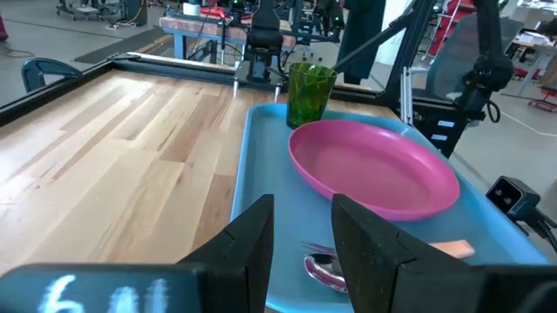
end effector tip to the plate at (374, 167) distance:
377 mm
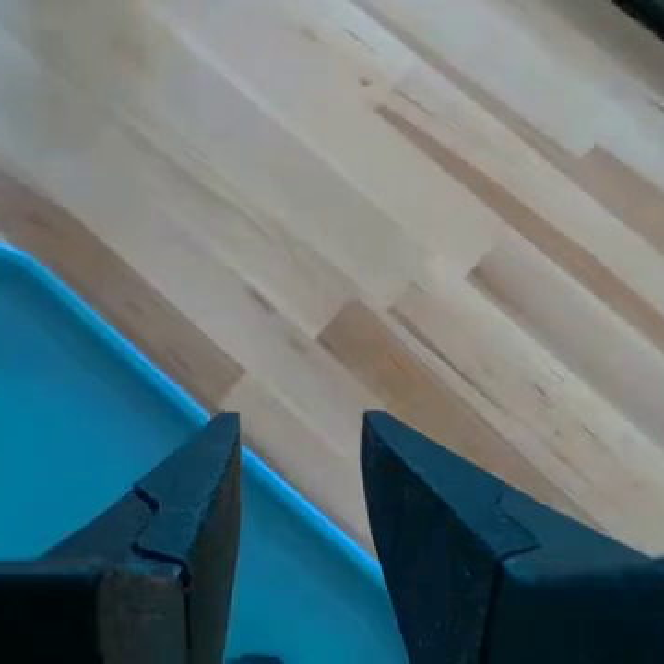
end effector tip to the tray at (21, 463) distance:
353 mm
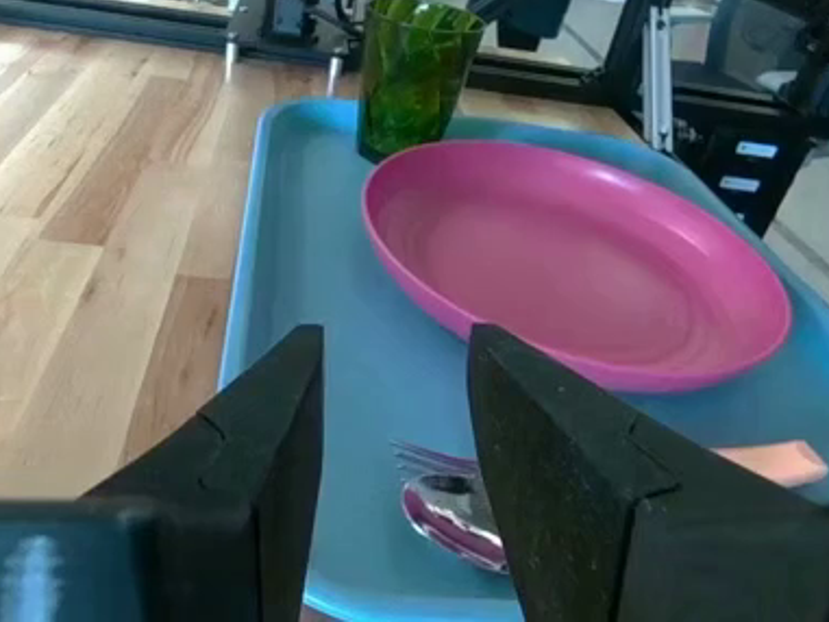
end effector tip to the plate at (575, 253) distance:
384 mm
